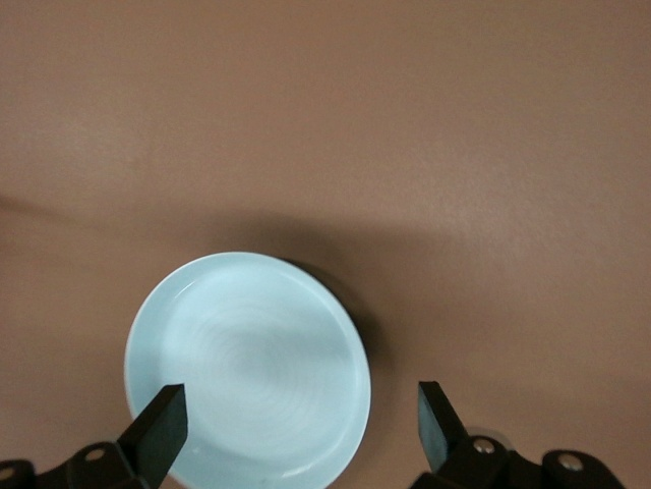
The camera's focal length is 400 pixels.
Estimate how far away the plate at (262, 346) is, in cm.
29.8
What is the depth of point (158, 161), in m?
0.309
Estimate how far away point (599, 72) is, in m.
0.249
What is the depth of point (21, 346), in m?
0.343
